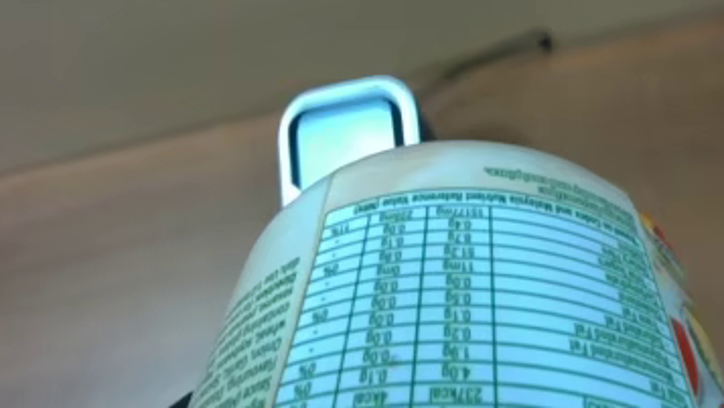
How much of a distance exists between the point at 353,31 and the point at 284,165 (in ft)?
0.386

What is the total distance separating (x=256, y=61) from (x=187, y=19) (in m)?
0.057

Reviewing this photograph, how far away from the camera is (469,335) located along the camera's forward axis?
0.215 ft

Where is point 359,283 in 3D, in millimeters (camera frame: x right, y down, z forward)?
(0, 9, 75)

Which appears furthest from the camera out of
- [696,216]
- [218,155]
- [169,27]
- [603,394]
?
[218,155]

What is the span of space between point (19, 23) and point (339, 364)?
47.3cm

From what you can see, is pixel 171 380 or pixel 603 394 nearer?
pixel 603 394

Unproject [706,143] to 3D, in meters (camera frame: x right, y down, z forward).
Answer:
(0.213, -0.037, 0.379)

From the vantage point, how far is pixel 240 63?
49.4cm

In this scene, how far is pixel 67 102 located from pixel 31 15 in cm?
9.6

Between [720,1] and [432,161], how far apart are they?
1.380 ft

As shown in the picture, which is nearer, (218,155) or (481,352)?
(481,352)

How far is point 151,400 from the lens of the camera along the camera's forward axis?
467mm

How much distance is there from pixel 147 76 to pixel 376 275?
0.474m

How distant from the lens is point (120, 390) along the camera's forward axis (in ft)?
1.577

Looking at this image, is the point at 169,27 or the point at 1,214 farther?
the point at 1,214

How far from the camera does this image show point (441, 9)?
435 mm

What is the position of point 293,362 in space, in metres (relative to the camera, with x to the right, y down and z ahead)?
(-0.007, 0.016, 0.071)

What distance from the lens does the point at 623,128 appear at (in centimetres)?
40.6

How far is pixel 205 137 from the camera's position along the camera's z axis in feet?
1.819

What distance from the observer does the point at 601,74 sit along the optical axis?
1.406 feet

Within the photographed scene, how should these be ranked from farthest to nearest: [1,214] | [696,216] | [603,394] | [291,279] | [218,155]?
[1,214], [218,155], [696,216], [291,279], [603,394]

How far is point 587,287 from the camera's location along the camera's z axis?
0.236 feet
